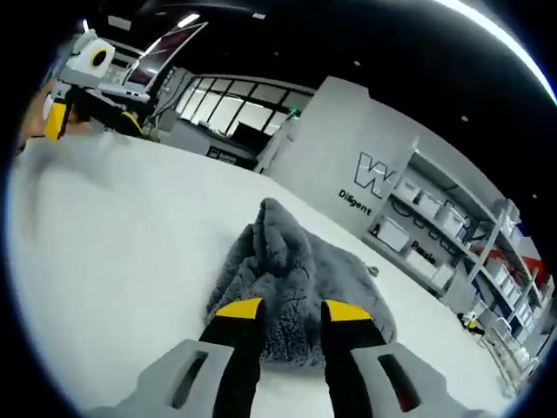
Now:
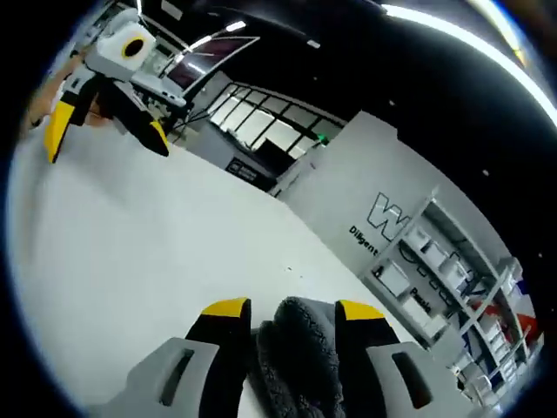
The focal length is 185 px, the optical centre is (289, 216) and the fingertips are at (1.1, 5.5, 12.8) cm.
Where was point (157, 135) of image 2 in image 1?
[131, 122]
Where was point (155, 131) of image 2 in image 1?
[128, 119]
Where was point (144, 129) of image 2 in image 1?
[118, 121]
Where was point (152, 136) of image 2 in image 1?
[127, 124]
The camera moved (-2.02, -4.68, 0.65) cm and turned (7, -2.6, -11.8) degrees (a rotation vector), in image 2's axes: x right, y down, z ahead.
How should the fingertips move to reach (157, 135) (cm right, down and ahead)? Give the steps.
In image 1: (131, 122)
Lens distortion: too large to triangulate
Depth ≈ 16.1 cm
Right of the camera ≈ -15.5 cm
Down from the camera ≈ -9.6 cm
From the fingertips = (right, down, depth) − fingertips = (-15.5, -9.6, 16.1) − (1.1, 5.5, 12.8) = (-16.6, -15.1, 3.3) cm
Would the fingertips close on that exact spot? no
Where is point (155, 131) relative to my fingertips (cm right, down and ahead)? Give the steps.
In image 1: (128, 119)
Lens distortion: too large to triangulate
Depth ≈ 15.6 cm
Right of the camera ≈ -15.7 cm
Down from the camera ≈ -10.1 cm
From the fingertips = (right, down, depth) − fingertips = (-15.7, -10.1, 15.6) − (1.1, 5.5, 12.8) = (-16.8, -15.6, 2.8) cm
Would the fingertips close on that exact spot? no
